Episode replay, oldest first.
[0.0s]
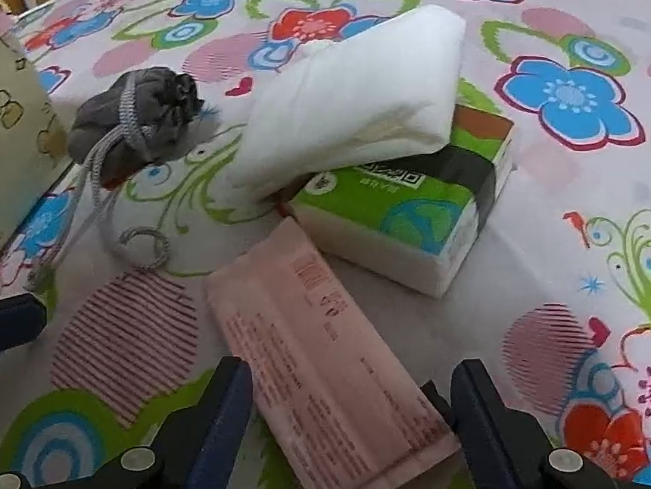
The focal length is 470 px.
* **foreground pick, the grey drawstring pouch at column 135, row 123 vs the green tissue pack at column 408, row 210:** the green tissue pack
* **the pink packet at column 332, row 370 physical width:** 4 centimetres
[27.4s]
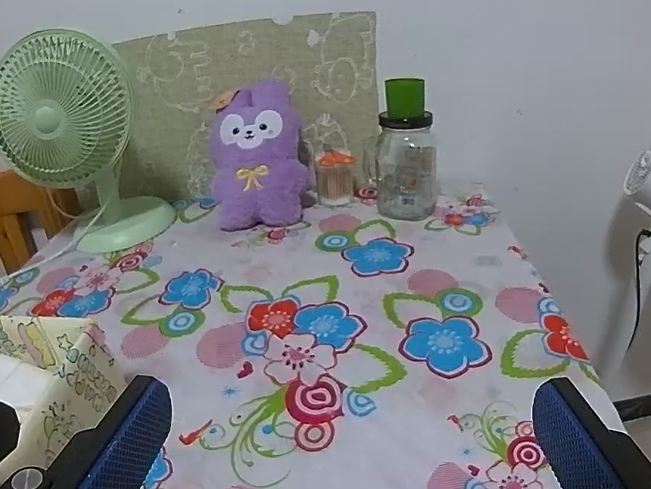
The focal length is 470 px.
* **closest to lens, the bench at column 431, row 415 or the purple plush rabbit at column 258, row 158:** the bench
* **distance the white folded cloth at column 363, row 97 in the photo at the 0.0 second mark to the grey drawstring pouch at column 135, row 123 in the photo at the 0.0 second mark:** 11 centimetres
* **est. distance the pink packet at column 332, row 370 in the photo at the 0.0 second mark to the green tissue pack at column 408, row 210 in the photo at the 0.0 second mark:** 5 centimetres
